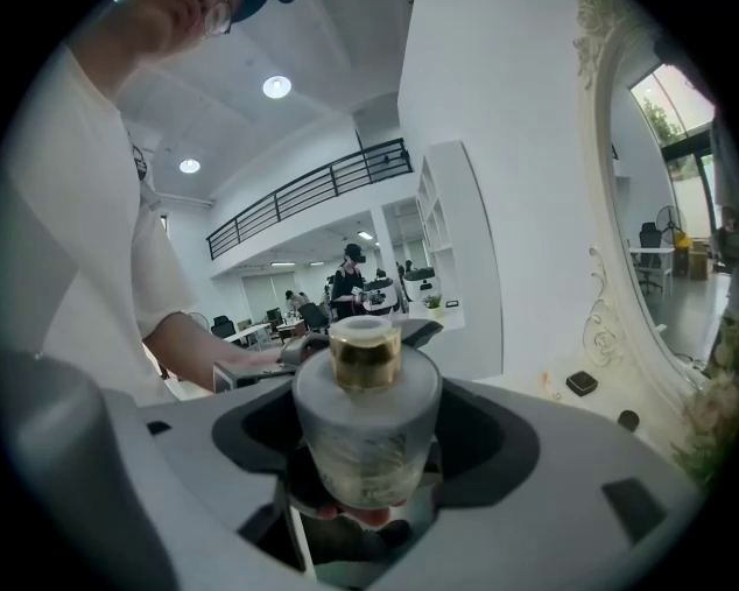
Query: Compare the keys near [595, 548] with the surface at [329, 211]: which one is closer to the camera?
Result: Not in the image
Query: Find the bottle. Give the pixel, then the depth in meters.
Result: [367, 429], 0.05m
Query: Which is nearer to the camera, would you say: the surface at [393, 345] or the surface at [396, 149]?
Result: The surface at [393, 345]
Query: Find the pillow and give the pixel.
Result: No pillow in this image
